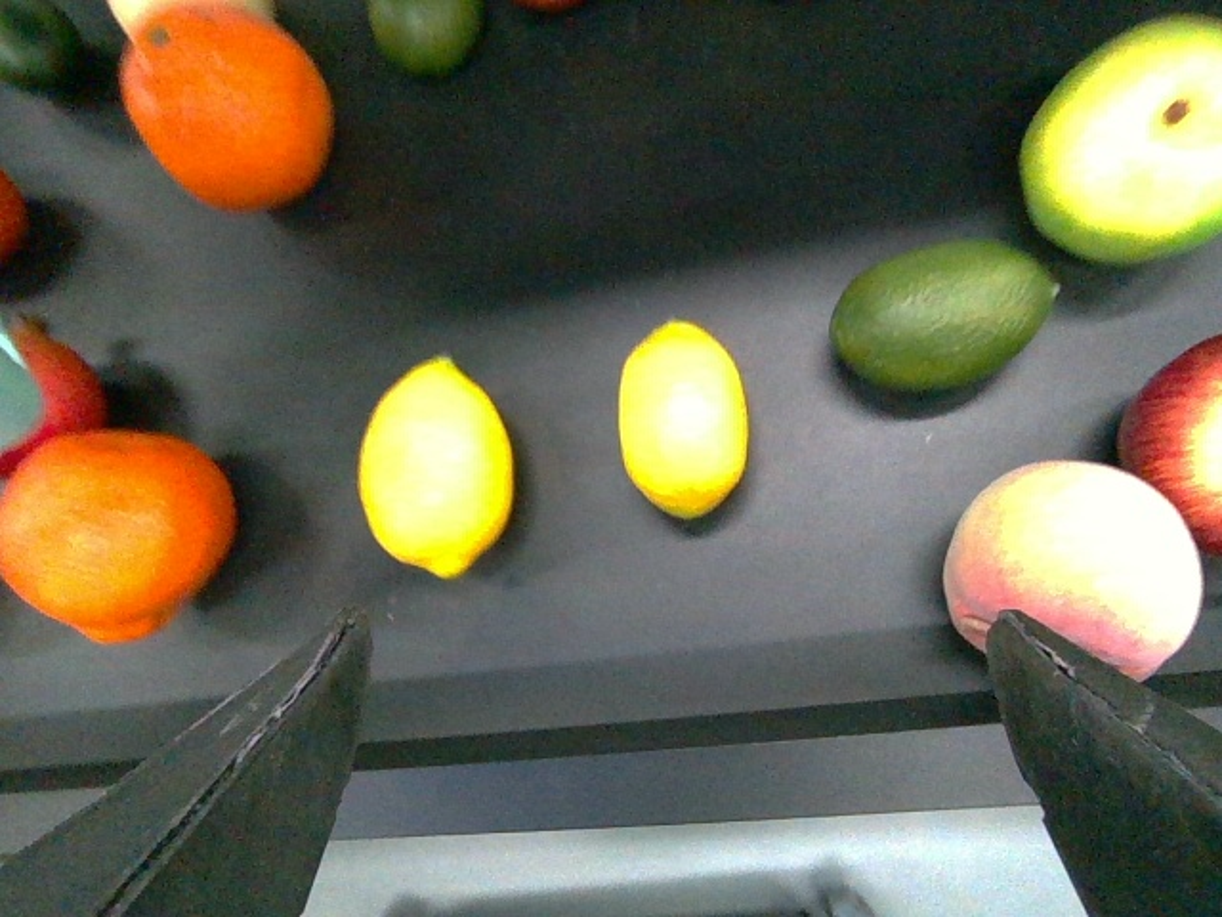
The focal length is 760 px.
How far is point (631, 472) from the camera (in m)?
0.287
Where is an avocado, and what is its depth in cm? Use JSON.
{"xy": [940, 312], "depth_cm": 26.1}
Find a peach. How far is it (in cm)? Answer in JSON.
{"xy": [1079, 562], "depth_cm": 20.6}
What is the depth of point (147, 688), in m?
0.344
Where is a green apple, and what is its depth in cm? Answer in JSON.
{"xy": [1127, 144], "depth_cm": 24.6}
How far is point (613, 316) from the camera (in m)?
0.340
